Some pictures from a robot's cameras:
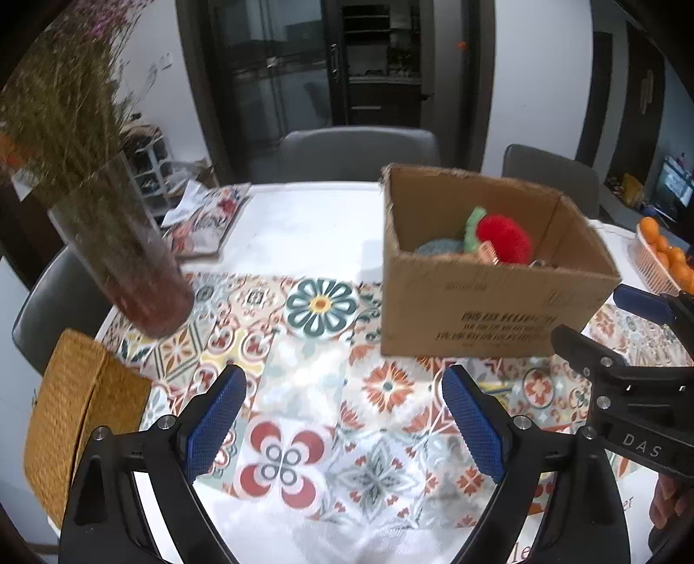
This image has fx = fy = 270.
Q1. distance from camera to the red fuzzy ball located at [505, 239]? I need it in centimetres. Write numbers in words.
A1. Twenty-three centimetres

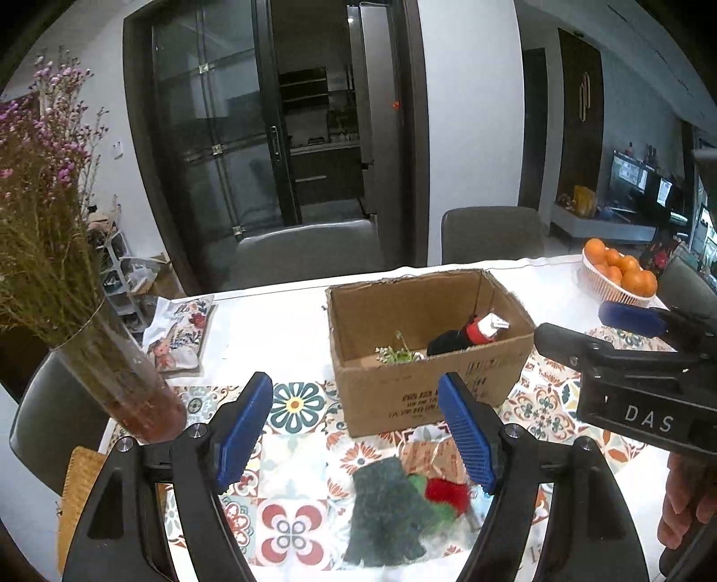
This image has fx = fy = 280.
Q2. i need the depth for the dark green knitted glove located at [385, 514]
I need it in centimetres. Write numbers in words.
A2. Twenty-two centimetres

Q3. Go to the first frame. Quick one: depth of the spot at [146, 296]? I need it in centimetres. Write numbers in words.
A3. Twenty-eight centimetres

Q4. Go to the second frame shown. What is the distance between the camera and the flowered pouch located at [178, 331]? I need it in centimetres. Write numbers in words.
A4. Forty-seven centimetres

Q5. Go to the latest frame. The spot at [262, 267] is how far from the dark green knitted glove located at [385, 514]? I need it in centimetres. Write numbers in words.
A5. Fifty-nine centimetres

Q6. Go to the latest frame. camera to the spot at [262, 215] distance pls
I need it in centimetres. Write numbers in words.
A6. One hundred forty-seven centimetres

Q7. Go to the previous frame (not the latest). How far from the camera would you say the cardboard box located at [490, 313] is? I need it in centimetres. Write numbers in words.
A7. Twenty centimetres

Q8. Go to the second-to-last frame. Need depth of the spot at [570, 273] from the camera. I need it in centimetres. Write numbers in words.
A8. Fifteen centimetres

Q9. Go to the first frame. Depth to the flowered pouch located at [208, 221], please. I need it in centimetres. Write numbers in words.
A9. Forty-two centimetres

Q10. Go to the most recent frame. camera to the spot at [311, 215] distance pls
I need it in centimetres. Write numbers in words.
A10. Two hundred ninety-two centimetres

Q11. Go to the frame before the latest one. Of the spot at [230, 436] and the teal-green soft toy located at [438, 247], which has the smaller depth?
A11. The spot at [230, 436]

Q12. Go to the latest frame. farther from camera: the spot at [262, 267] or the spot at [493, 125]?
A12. The spot at [493, 125]

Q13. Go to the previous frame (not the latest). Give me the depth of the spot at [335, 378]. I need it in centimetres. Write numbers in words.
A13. Twenty-eight centimetres

